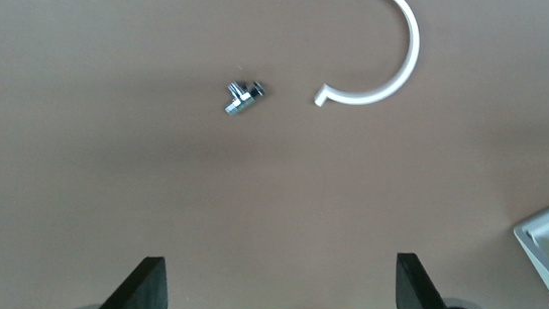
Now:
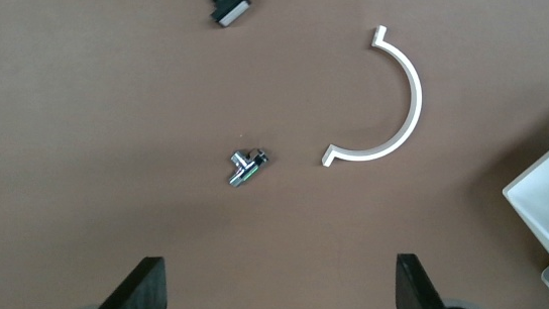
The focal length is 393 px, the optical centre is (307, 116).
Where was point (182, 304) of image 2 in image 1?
[177, 216]
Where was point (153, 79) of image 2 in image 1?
[159, 4]
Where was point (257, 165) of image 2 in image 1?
[253, 97]
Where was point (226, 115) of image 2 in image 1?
[226, 46]
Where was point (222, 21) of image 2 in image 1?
out of view
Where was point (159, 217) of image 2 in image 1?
[160, 136]
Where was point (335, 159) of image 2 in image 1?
[327, 99]
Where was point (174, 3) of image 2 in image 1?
out of view
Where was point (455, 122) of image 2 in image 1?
[451, 75]
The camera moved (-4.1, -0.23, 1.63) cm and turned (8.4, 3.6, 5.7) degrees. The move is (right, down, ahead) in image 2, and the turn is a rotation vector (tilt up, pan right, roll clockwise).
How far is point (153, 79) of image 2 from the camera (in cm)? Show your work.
Same point in image 1: (159, 4)
Lens distortion: small
With the camera's turn undone = (159, 4) rotated by (-8.4, -3.6, -5.7) degrees = (127, 78)
Disparity in x = 127 − 153 = -26 px
Pixels from centre = 127 − 307 = -180 px
Depth = (focal length × move right − pixels from centre × move ahead) ÷ disparity = (393 × (-4.1) − (-180) × 1.63) ÷ (-26) = (-1611.3 − (-293.4)) ÷ (-26) = -1317.9 ÷ (-26) = 50.7 cm
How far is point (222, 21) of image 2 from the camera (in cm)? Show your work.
Same point in image 1: out of view, so can't triangulate
Depth ≈ 47.7 cm
